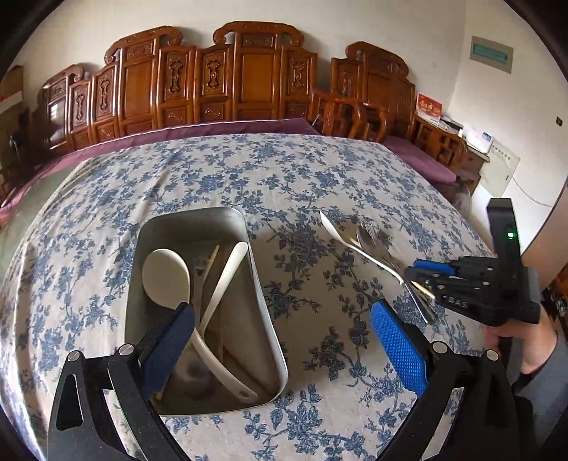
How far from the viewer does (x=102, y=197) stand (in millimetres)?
322

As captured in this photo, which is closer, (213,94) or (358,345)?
(358,345)

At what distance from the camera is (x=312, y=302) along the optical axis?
23.1cm

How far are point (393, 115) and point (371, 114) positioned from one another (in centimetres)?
65.8

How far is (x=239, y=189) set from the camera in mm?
367

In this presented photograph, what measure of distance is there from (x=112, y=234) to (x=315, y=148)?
0.51 m

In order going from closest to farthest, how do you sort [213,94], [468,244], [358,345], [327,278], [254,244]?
[358,345]
[327,278]
[254,244]
[468,244]
[213,94]

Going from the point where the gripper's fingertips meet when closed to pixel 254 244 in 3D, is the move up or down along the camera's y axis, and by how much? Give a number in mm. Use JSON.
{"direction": "up", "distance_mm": 31}

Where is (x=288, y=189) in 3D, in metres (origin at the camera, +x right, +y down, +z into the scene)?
(0.009, -0.093, 0.382)

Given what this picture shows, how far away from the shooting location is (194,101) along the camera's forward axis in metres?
0.94

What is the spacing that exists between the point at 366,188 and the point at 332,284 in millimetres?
266

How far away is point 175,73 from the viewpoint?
0.82 m

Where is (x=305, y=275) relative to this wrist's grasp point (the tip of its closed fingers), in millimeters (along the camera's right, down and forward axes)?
(26, 6, 125)

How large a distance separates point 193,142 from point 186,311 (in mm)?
560

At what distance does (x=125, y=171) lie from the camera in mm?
396

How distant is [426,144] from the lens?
45.75 inches

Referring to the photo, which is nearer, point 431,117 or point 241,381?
point 241,381

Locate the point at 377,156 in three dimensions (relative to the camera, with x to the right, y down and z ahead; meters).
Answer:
(0.287, -0.261, 0.588)

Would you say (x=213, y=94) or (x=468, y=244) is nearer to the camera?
(x=468, y=244)

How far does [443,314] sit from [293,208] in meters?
0.28

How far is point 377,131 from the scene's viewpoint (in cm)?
84.1

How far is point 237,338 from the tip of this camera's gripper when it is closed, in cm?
9.6

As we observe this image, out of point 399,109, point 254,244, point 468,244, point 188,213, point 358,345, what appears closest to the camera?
point 358,345

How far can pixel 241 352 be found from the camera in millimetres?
184

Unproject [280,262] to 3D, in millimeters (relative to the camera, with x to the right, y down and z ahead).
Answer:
(-3, 26, 265)

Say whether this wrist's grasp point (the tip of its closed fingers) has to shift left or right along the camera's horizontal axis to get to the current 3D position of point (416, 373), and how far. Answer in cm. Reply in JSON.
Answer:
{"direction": "right", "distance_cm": 4.8}

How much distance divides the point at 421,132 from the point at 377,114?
2.466ft
